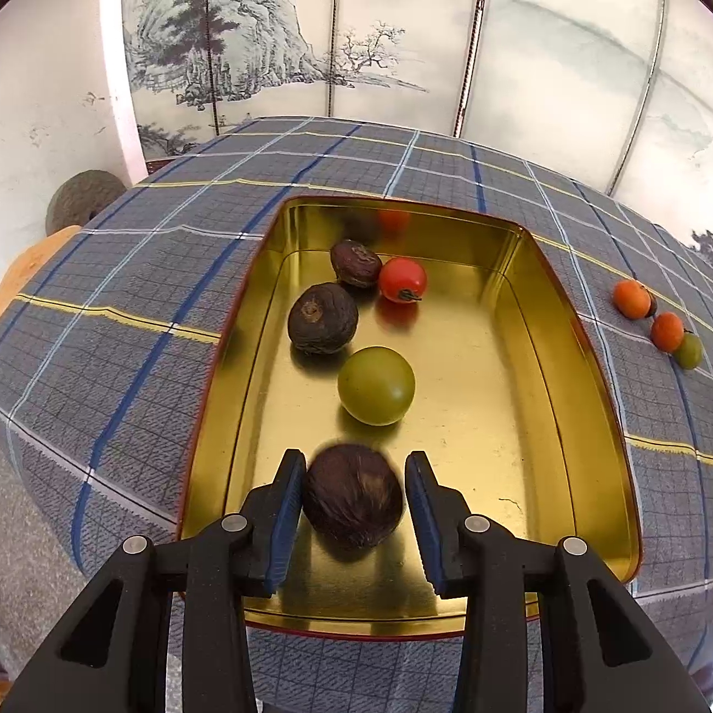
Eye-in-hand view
The breadth of the green fruit at pixel (374, 382) is about 0.036 m.
Between the green fruit at pixel (374, 382) and the dark brown fruit at pixel (352, 498), the one that comes first in depth is the dark brown fruit.
The depth at the small orange at pixel (633, 300) is 0.224 m.
